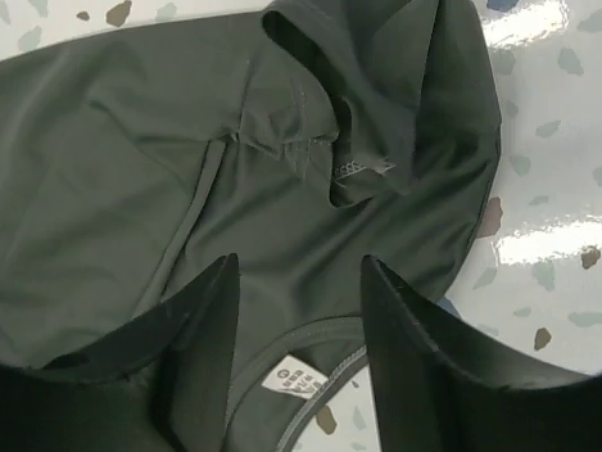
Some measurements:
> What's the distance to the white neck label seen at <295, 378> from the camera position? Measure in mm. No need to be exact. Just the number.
305
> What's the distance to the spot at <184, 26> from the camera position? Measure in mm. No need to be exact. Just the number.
264
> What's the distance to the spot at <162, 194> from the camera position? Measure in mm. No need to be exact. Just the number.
297
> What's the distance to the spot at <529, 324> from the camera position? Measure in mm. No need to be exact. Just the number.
255
